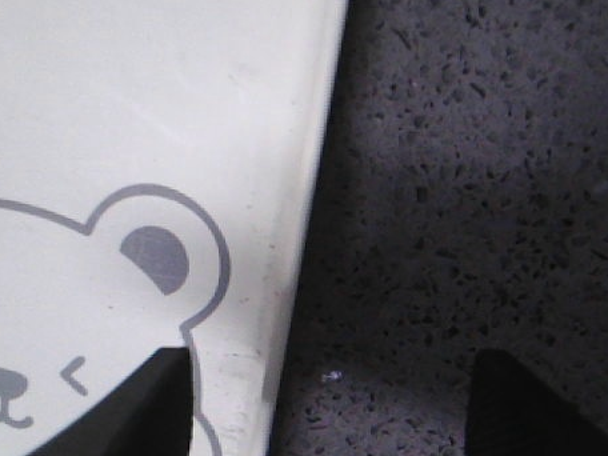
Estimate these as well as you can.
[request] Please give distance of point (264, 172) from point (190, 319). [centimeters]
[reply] about 4.0 centimeters
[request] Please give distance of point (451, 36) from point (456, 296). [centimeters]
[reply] about 5.5 centimeters
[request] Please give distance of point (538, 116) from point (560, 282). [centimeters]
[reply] about 3.5 centimeters
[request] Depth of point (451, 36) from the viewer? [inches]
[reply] about 5.2 inches
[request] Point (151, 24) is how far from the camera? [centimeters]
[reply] about 14.4 centimeters
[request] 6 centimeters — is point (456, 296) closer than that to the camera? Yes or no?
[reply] no
